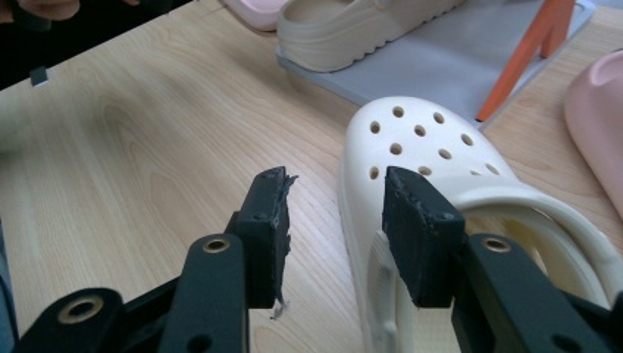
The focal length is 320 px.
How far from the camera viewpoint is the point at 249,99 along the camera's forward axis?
1.102ft

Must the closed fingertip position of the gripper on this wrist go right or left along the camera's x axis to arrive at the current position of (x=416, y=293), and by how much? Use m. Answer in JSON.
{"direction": "right", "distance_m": 0.017}

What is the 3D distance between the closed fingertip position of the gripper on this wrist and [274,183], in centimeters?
2.8

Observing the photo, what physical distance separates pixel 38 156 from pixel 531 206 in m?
0.42

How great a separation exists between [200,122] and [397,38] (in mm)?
228

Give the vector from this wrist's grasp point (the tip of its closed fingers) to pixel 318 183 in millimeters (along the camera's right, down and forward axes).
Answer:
(-3, -1, 142)

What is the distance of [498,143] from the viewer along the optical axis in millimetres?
252

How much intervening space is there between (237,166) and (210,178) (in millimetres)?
24

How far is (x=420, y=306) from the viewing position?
77mm

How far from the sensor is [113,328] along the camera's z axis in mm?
54

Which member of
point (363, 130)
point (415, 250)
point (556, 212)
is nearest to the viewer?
point (415, 250)

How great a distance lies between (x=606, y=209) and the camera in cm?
20.6

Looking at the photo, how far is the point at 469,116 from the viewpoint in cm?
25.9

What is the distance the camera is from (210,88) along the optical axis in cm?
35.9

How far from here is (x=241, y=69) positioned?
37.4 cm

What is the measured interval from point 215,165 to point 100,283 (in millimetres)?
122

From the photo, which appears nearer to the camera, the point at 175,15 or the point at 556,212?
the point at 556,212

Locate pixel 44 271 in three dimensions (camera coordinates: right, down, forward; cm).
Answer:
(-20.4, 7.3, 24.3)

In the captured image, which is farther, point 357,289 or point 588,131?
point 588,131

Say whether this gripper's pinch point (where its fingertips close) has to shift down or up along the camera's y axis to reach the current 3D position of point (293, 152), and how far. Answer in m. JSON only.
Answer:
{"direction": "up", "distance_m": 0.027}

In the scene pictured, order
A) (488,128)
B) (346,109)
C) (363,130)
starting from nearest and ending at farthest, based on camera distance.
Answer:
1. (363,130)
2. (488,128)
3. (346,109)

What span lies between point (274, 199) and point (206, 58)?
0.38 metres

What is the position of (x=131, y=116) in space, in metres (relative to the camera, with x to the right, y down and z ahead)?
(-0.197, -0.065, 0.350)

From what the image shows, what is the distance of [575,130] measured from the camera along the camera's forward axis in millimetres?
232

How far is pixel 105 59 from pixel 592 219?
0.56 metres

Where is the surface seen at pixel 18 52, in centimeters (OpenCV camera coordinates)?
(-41.9, -17.8, 45.6)

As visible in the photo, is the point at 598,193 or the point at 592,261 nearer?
the point at 592,261
